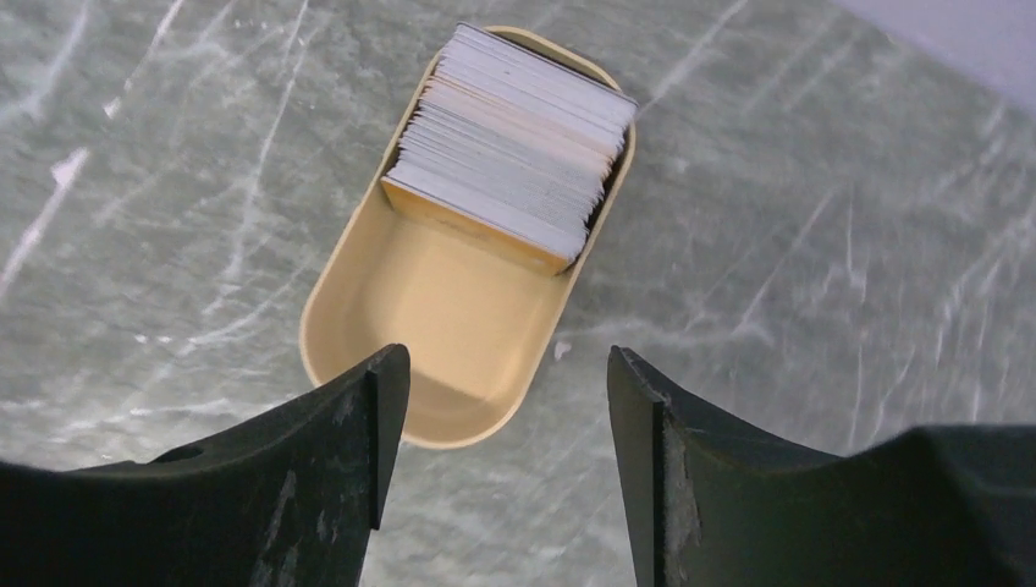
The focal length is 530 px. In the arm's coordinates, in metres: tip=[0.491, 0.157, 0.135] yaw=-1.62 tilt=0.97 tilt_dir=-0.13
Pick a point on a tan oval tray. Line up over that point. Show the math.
Tan oval tray: pixel (440, 330)
Spot straight below the gripper: (489, 350)
Offset right in the image ≈ -0.025 m
Offset up in the image ≈ 0.010 m
Image right, in the arm's axes = (cos(yaw), sin(yaw)) = (cos(-1.62), sin(-1.62)) = (-0.049, -0.999)
Image up, in the arm's axes = (-sin(yaw), cos(yaw)) = (0.999, -0.049)
Move = offset right · image right + offset up · image up = -0.025 · (-0.049, -0.999) + 0.010 · (0.999, -0.049) = (0.011, 0.024) m
New position = tip + move = (0.491, 0.157) + (0.011, 0.024) = (0.502, 0.181) m
Length of the move = √(0.011² + 0.024²) = 0.026 m
Lined up already (within 0.02 m)? 0.026 ≥ 0.02, so no
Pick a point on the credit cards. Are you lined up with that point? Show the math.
Credit cards: pixel (507, 141)
Spot straight below the gripper: (489, 350)
Offset right in the image ≈ 0.005 m
Offset up in the image ≈ 0.088 m
Image right, in the arm's axes = (cos(yaw), sin(yaw)) = (cos(-1.62), sin(-1.62)) = (-0.049, -0.999)
Image up, in the arm's axes = (-sin(yaw), cos(yaw)) = (0.999, -0.049)
Move = offset right · image right + offset up · image up = 0.005 · (-0.049, -0.999) + 0.088 · (0.999, -0.049) = (0.088, -0.009) m
New position = tip + move = (0.491, 0.157) + (0.088, -0.009) = (0.579, 0.148) m
Length of the move = √(0.088² + (-0.009)²) = 0.088 m
Lined up (within 0.02 m)? 0.088 ≥ 0.02, so no
